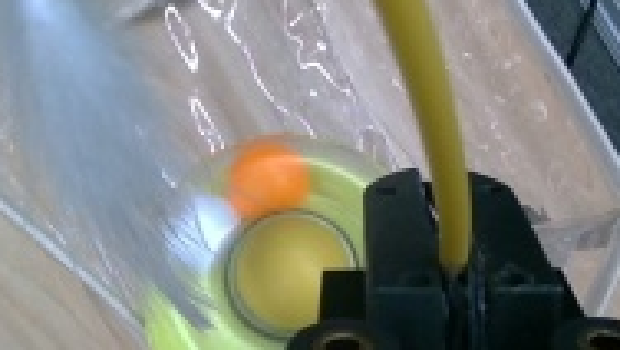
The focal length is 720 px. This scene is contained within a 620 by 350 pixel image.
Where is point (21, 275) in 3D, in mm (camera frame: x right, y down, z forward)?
(-158, 56, 410)

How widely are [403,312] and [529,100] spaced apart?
45.0 centimetres

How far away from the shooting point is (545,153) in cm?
49.7

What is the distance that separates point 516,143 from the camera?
0.493 m

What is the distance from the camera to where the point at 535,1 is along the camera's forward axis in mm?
1312

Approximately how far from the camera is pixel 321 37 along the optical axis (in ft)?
1.549

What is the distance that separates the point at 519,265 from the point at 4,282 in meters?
0.379

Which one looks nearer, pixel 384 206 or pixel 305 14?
pixel 384 206

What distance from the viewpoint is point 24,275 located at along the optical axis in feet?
1.347

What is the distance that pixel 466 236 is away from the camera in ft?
0.284

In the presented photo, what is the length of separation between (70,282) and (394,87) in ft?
0.764

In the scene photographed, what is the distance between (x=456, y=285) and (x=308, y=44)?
396mm

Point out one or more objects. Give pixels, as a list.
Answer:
- disc [252,279]

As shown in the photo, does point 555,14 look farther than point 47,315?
Yes

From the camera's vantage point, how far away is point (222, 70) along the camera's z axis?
454 millimetres

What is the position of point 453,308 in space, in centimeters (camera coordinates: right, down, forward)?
(1.7, 1.6, 8.4)

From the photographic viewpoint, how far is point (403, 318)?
8.1 cm
